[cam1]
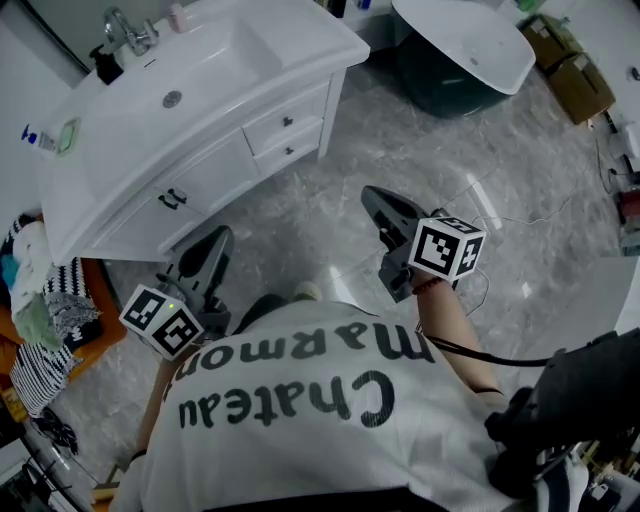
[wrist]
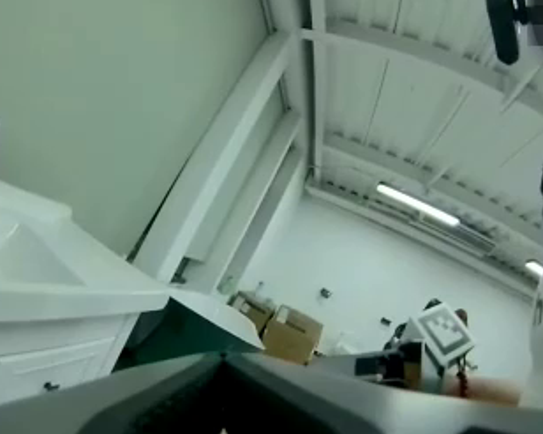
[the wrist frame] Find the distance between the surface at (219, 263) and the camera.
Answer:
2.26 meters
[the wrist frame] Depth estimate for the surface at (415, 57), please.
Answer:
1.59 meters
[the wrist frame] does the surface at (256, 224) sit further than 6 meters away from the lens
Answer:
no
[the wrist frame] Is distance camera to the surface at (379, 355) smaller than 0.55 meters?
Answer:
yes
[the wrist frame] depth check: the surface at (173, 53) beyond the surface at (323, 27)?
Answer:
no
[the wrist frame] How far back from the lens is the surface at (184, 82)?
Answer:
1.23 meters
